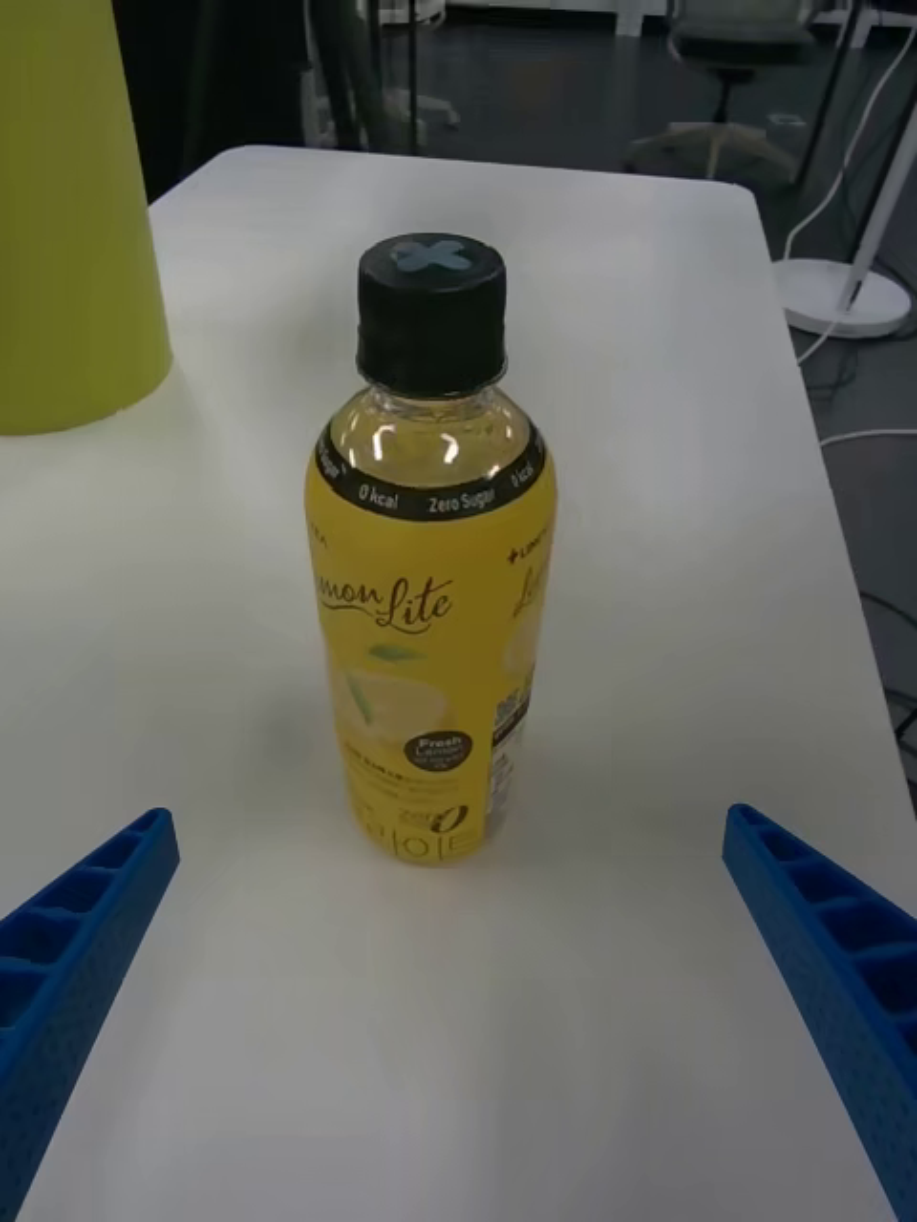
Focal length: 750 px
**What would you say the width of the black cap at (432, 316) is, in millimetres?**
29 millimetres

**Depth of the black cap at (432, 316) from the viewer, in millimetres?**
141 millimetres

